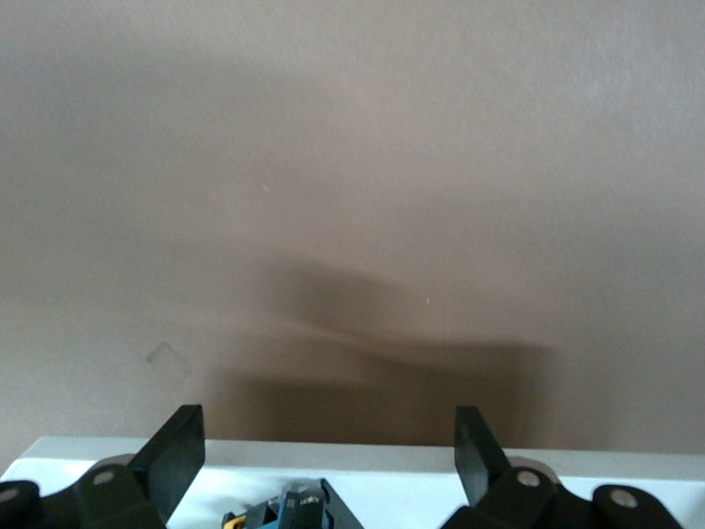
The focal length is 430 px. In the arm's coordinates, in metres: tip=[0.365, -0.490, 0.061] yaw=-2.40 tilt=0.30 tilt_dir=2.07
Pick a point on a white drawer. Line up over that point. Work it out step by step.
White drawer: at (353, 454)
Going straight down, the gripper lands at: (346, 335)
Gap right in the image ≈ 0.008 m
Gap up in the image ≈ -0.014 m
Image right, in the arm's axes = (cos(yaw), sin(yaw)) = (cos(-2.40), sin(-2.40)) = (-0.737, -0.675)
Image up, in the arm's axes = (-sin(yaw), cos(yaw)) = (0.675, -0.737)
Move = gap right · image right + gap up · image up = 0.008 · (-0.737, -0.675) + (-0.014) · (0.675, -0.737) = (-0.015, 0.005) m
Target = tip + move = (0.365, -0.490) + (-0.015, 0.005) = (0.350, -0.485) m
Distance to move = √((-0.015)² + 0.005²) = 0.016 m
Lined up to begin with (within 0.02 m)? 0.016 < 0.02, so yes
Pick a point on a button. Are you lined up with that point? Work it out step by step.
Button: at (292, 510)
Going straight down, the gripper lands at: (346, 335)
Gap right in the image ≈ -0.014 m
Gap up in the image ≈ -0.030 m
Image right, in the arm's axes = (cos(yaw), sin(yaw)) = (cos(-2.40), sin(-2.40)) = (-0.737, -0.675)
Image up, in the arm's axes = (-sin(yaw), cos(yaw)) = (0.675, -0.737)
Move = gap right · image right + gap up · image up = -0.014 · (-0.737, -0.675) + (-0.030) · (0.675, -0.737) = (-0.010, 0.032) m
Target = tip + move = (0.365, -0.490) + (-0.010, 0.032) = (0.355, -0.458) m
Distance to move = √((-0.010)² + 0.032²) = 0.034 m
Lined up (within 0.02 m)? 0.034 ≥ 0.02, so no
